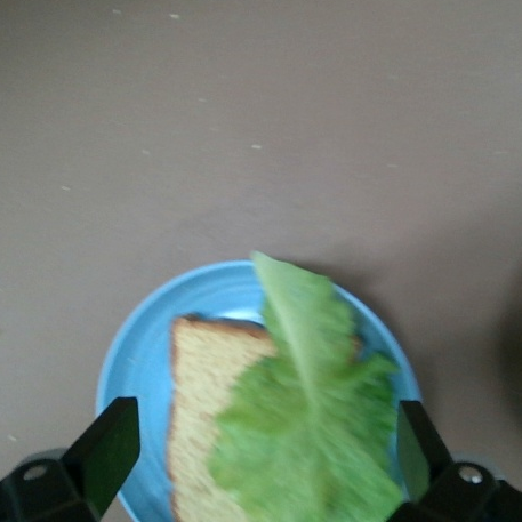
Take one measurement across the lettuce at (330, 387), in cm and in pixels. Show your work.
Real span ≈ 9.0 cm
Edge pixels: (234, 387), (391, 387)
Apparent span = 391 - 234 = 157 px
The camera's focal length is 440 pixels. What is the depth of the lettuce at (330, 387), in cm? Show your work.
Depth = focal length · real span / apparent span = 440 · 9.0 / 157 = 25.2 cm
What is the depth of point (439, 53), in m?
0.265
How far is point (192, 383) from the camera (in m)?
0.272
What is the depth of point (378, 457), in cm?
23.9
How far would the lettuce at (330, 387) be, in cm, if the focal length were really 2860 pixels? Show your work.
Depth = focal length · real span / apparent span = 2860 · 9.0 / 157 = 163.9 cm
